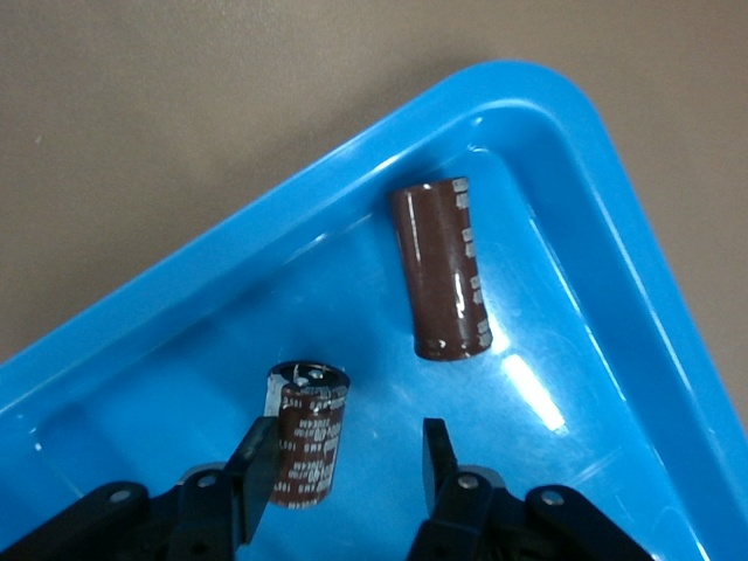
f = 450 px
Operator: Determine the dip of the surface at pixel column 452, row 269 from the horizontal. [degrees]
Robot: about 4 degrees
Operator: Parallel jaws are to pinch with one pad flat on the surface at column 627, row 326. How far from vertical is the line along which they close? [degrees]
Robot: about 73 degrees
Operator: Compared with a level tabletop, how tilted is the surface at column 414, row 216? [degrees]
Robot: about 24 degrees
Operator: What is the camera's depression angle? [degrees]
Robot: about 78 degrees
